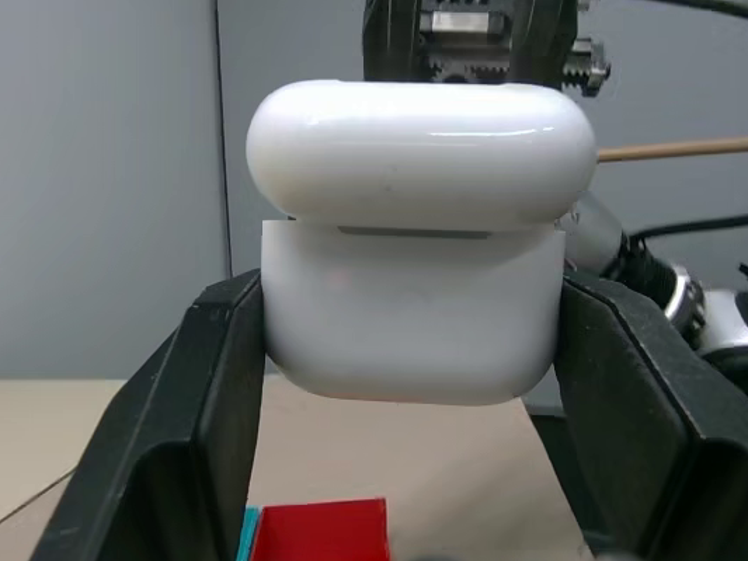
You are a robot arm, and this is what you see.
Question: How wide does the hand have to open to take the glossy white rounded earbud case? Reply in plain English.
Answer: roughly 48 millimetres

